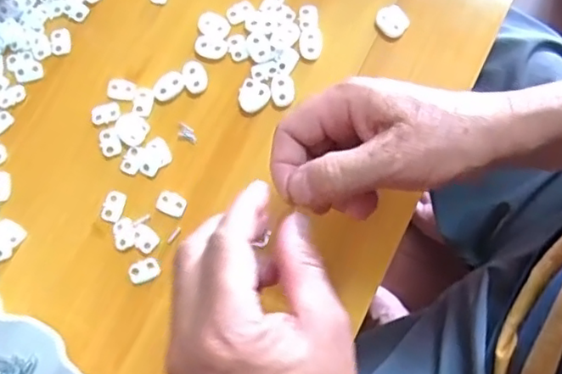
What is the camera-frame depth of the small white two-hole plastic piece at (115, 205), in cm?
39.7
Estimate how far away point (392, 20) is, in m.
0.418
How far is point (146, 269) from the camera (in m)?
0.383
